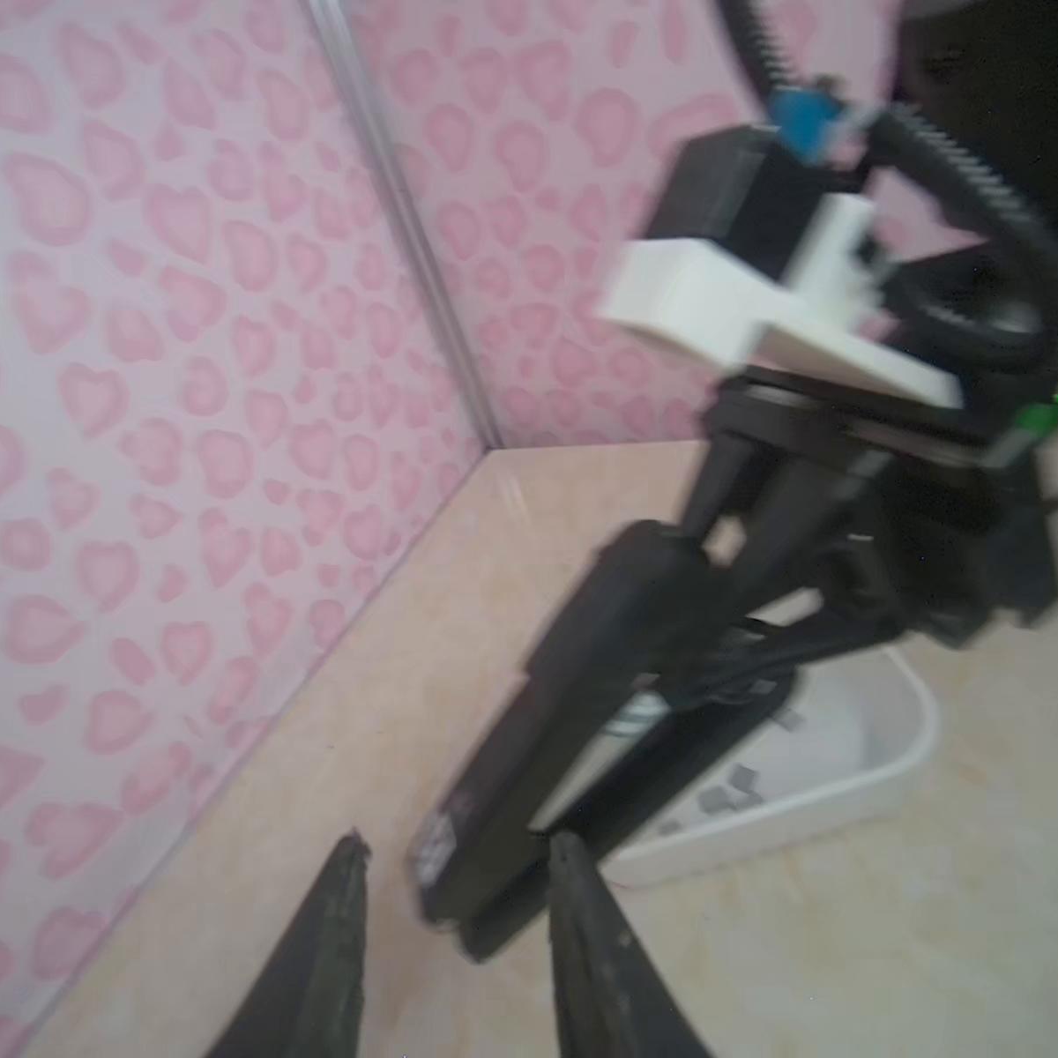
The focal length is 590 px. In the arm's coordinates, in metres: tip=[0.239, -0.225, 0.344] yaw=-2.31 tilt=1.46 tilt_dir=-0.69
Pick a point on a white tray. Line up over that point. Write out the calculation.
White tray: pixel (904, 769)
Spot straight below the gripper: below the image
Gap right in the image: about 0.167 m
Gap up in the image: about 0.159 m
Image right, in the arm's axes = (cos(yaw), sin(yaw)) = (cos(-2.31), sin(-2.31)) = (-0.674, -0.739)
Image up, in the arm's axes = (-sin(yaw), cos(yaw)) = (0.739, -0.674)
Move = gap right * image right + gap up * image up = 0.167 * (-0.674, -0.739) + 0.159 * (0.739, -0.674) = (0.005, -0.231) m
New position = tip + move = (0.239, -0.225) + (0.005, -0.231) = (0.244, -0.456) m
Distance to move = sqrt(0.005^2 + (-0.231)^2) = 0.231 m
Lined up to begin with (within 0.02 m)? 0.231 >= 0.02, so no
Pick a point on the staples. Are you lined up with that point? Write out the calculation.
Staples: pixel (732, 791)
Spot straight below the gripper: below the image
Gap right in the image: about 0.078 m
Gap up in the image: about 0.196 m
Image right, in the arm's axes = (cos(yaw), sin(yaw)) = (cos(-2.31), sin(-2.31)) = (-0.674, -0.739)
Image up, in the arm's axes = (-sin(yaw), cos(yaw)) = (0.739, -0.674)
Move = gap right * image right + gap up * image up = 0.078 * (-0.674, -0.739) + 0.196 * (0.739, -0.674) = (0.092, -0.190) m
New position = tip + move = (0.239, -0.225) + (0.092, -0.190) = (0.331, -0.415) m
Distance to move = sqrt(0.092^2 + (-0.190)^2) = 0.211 m
Lined up (within 0.02 m)? 0.211 >= 0.02, so no
